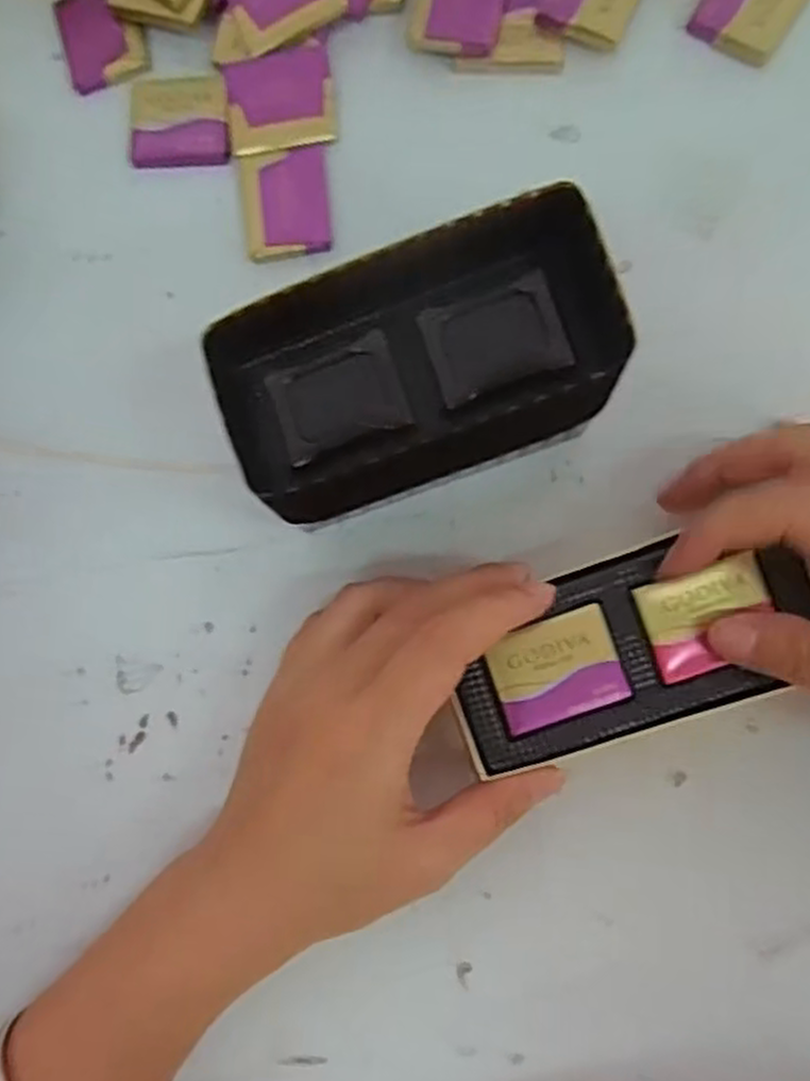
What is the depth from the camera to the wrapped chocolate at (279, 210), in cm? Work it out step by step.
Opposite edges: (281, 151), (294, 257)
Real span parallel to the image plane ≈ 3.9 cm
Span in pixels = √((294 − 281)² + (257 − 151)²) = 107 px
Focal length ≈ 820 px
Depth = focal length × real span / span in pixels = 820 × 3.9 / 107 = 29.9 cm
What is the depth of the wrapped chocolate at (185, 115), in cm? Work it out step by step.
Opposite edges: (130, 123), (227, 123)
Real span parallel to the image plane ≈ 3.7 cm
Span in pixels = 227 − 130 = 97 px
Depth = focal length × real span / span in pixels = 820 × 3.7 / 97 = 31.3 cm
